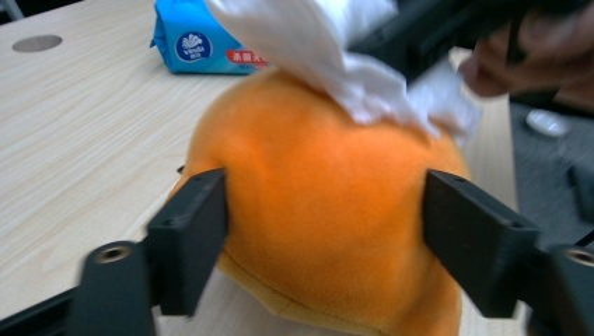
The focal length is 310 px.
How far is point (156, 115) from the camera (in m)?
0.269
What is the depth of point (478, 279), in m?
0.071
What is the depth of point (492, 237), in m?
0.066
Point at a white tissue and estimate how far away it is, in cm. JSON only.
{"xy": [297, 31], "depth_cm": 7.8}
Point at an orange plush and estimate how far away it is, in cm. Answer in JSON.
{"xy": [327, 254], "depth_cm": 8.2}
